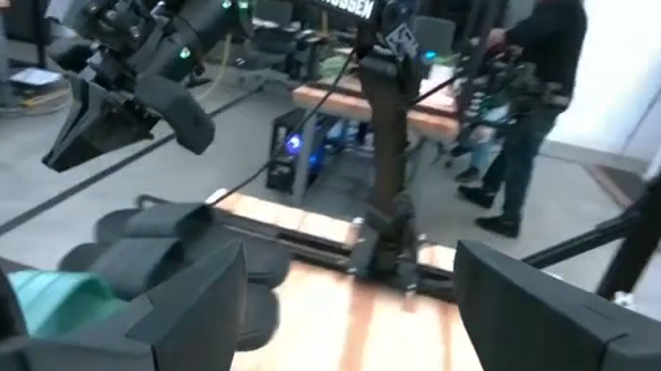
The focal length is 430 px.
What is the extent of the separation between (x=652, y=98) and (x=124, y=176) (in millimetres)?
5071

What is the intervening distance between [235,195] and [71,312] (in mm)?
651

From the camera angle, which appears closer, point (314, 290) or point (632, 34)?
point (314, 290)

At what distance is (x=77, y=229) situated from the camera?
6.850 feet

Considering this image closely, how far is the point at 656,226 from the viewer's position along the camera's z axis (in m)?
0.65

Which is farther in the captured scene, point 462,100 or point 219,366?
point 462,100

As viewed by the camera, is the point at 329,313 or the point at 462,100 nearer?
the point at 329,313

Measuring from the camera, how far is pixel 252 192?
106.25 inches

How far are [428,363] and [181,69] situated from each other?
0.53 meters

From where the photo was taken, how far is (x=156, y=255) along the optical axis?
1.370 feet

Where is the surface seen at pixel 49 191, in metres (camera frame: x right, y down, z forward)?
(-1.603, 0.034, 2.349)

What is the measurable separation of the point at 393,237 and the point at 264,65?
4273mm

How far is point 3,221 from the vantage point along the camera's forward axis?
203.3 cm

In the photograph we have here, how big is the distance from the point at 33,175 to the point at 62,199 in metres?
0.37

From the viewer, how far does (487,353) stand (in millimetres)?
91

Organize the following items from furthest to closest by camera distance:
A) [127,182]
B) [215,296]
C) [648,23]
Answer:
[648,23] → [127,182] → [215,296]

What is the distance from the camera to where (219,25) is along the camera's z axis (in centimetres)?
37.2

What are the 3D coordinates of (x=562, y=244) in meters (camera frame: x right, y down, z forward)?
(0.380, 0.096, 0.710)

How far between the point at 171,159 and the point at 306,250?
244.1 cm

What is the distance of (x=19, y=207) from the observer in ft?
7.08

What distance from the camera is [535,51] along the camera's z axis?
2.15m

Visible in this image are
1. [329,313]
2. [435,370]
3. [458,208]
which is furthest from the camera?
[458,208]

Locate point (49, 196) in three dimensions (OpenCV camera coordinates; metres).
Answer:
(-1.566, 0.062, 2.295)
